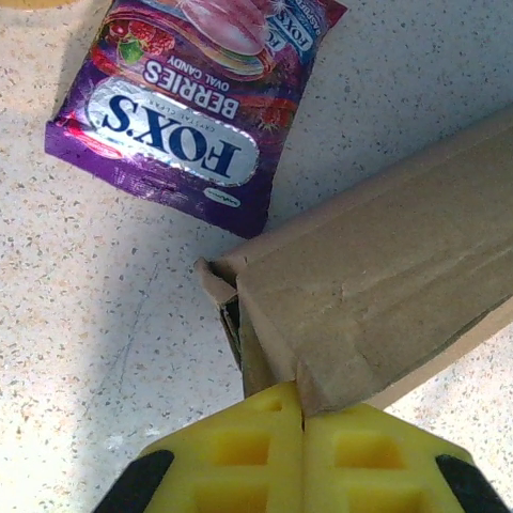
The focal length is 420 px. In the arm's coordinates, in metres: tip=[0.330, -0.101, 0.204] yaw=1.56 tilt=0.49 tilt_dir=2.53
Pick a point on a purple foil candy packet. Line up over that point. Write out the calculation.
Purple foil candy packet: at (186, 107)
Spot straight below the gripper: (222, 286)
Gap right in the picture ~ -0.021 m
Gap up in the picture ~ 0.108 m
Picture right, in the arm's axes = (cos(yaw), sin(yaw)) = (cos(1.56), sin(1.56)) = (0.011, 1.000)
Picture up, in the arm's axes = (-sin(yaw), cos(yaw)) = (-1.000, 0.011)
Move = gap right * picture right + gap up * picture up = -0.021 * (0.011, 1.000) + 0.108 * (-1.000, 0.011) = (-0.108, -0.020) m
Target = tip + move = (0.330, -0.101) + (-0.108, -0.020) = (0.222, -0.121) m
Distance to move = sqrt((-0.108)**2 + (-0.020)**2) = 0.110 m
Lined up already (within 0.02 m)? 0.110 >= 0.02, so no
